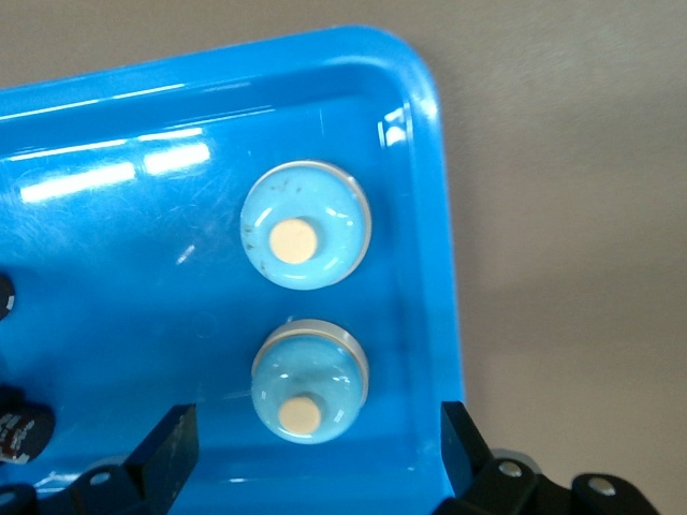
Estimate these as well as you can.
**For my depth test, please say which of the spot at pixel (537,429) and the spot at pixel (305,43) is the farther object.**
spot at pixel (537,429)

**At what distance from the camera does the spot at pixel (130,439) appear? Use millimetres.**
260

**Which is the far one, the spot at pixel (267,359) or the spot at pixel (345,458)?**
spot at pixel (345,458)

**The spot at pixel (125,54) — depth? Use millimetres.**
203

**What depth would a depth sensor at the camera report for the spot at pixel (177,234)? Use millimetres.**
222

